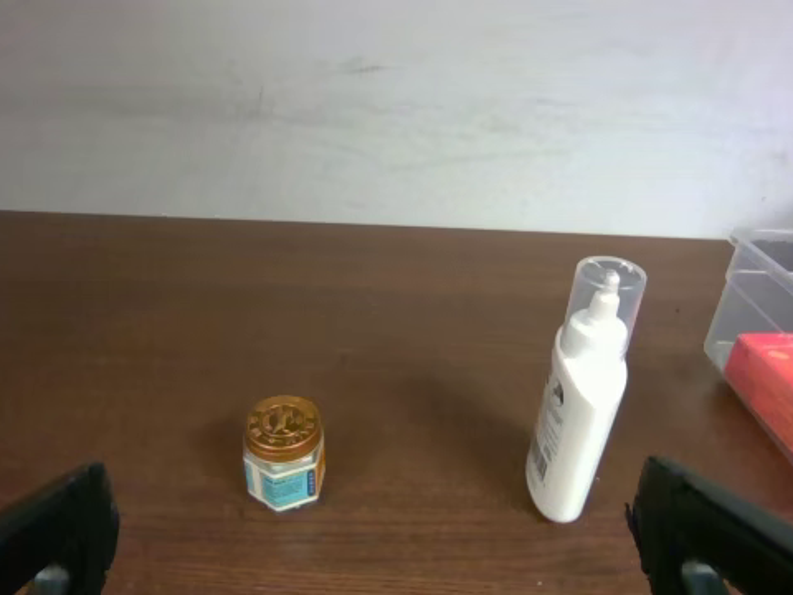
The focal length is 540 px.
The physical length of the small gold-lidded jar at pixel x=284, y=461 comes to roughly 6.0 cm.
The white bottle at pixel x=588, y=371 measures 3.2 cm across.
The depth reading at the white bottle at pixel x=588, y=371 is 23.9 cm.
